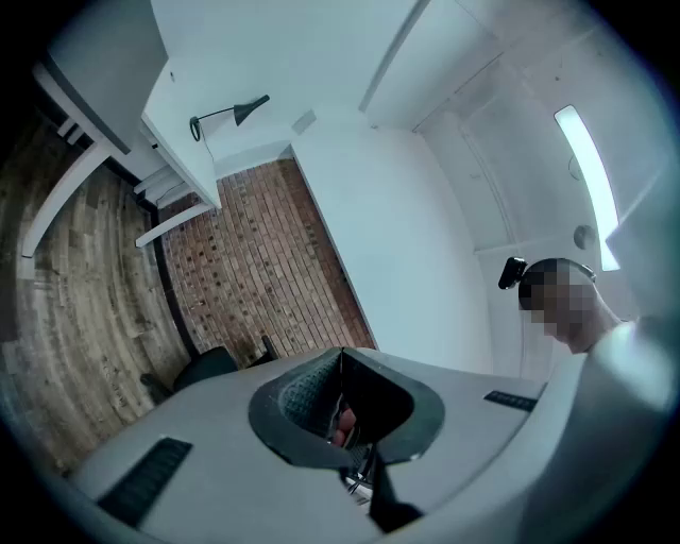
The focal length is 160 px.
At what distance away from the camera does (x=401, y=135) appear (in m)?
1.433

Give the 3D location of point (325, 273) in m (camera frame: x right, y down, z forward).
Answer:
(-0.109, 0.029, 1.226)

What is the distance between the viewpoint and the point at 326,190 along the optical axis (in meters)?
1.147

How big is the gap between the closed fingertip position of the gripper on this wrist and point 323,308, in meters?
1.118

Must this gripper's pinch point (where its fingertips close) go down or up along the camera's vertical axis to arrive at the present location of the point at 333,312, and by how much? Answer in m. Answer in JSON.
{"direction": "down", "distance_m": 0.279}

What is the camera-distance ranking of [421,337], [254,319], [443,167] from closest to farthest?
[254,319], [421,337], [443,167]

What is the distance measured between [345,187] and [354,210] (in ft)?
0.686

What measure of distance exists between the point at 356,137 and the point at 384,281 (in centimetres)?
135.7

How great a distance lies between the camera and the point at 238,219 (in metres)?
1.071

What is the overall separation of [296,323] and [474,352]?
82.52 inches

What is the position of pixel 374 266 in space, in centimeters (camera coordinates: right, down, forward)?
(26.3, -2.8, 119.8)

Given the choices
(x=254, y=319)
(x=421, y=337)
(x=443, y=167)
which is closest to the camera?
(x=254, y=319)

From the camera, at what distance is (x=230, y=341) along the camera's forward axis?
97.9cm

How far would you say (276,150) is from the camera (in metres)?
1.093

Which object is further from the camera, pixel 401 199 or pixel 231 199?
pixel 401 199

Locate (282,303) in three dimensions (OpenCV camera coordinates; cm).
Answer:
(-42.0, 24.5, 111.6)

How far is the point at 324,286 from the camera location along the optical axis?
1214 mm

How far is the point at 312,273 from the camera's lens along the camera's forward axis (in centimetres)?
120.0

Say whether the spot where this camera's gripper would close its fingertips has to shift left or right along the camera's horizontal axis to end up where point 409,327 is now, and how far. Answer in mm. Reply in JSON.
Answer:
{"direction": "right", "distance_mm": 577}

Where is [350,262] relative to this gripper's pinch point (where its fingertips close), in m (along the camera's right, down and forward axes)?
(0.066, -0.103, 1.041)

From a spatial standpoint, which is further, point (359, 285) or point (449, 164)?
point (449, 164)

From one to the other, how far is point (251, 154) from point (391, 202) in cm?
121.8

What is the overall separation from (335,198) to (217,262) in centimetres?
100.5

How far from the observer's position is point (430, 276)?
4.414ft

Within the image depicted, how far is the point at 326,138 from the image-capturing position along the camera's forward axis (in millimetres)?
1182

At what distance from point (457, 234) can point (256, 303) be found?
2.033 metres
